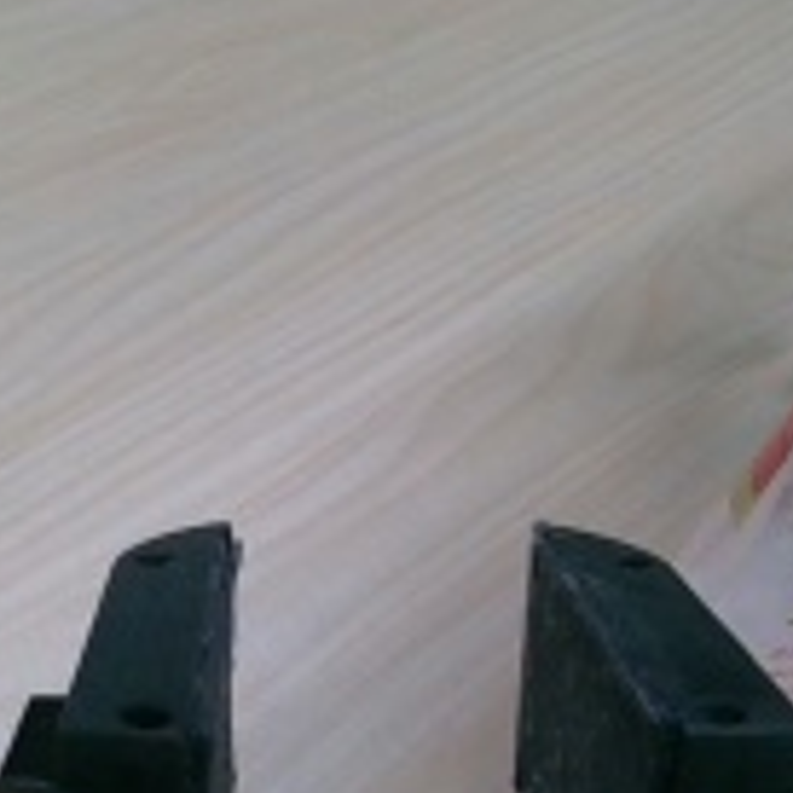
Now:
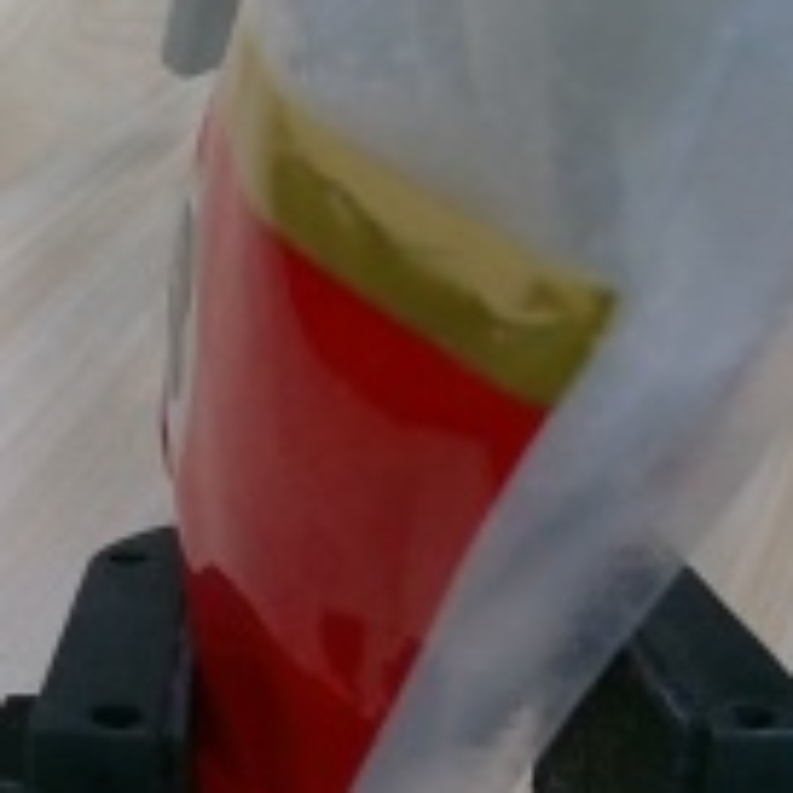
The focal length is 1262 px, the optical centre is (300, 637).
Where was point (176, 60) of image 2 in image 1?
out of view
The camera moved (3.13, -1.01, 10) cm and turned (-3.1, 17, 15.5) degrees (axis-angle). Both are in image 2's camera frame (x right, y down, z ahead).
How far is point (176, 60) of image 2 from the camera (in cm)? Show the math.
In image 1: out of view, so can't triangulate
Depth ≈ 28.2 cm
